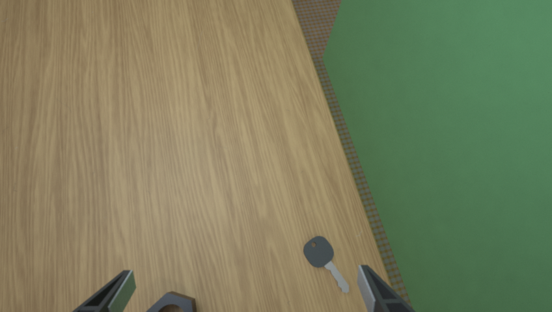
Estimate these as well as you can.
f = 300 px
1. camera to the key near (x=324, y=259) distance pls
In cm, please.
24.5 centimeters
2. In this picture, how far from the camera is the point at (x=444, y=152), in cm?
63.7 centimeters
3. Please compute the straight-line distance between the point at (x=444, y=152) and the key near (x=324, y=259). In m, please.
0.514 meters
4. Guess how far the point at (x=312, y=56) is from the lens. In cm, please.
120.7 centimeters
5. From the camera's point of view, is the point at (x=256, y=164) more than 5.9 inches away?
yep
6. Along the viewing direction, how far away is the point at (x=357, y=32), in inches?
35.0 inches
